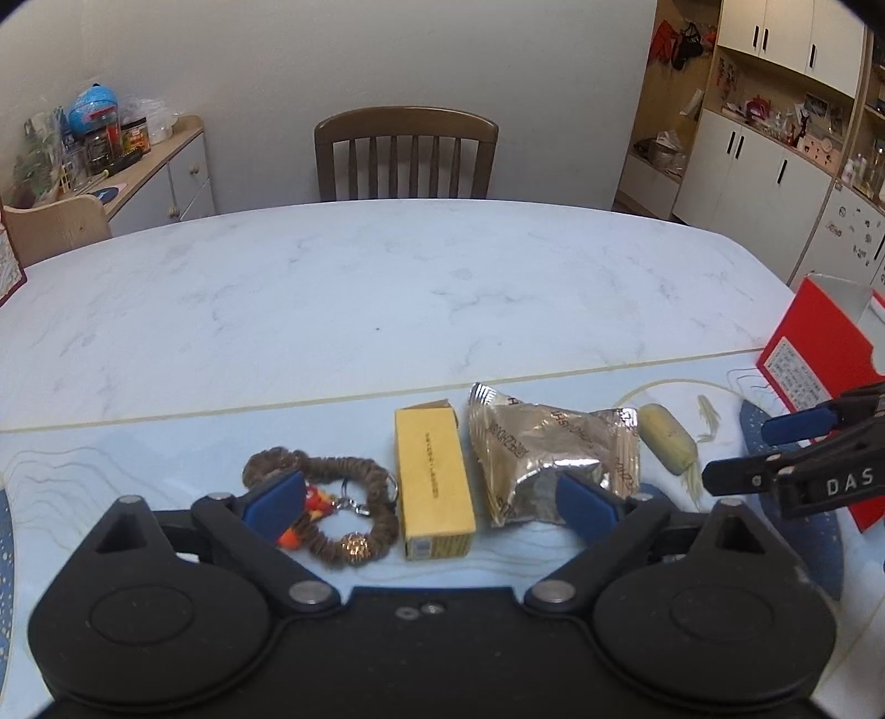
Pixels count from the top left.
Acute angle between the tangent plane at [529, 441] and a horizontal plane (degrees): 24
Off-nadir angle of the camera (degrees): 46
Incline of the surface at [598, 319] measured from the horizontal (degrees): 0
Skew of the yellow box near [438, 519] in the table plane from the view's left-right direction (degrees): 83
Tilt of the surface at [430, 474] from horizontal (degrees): 1
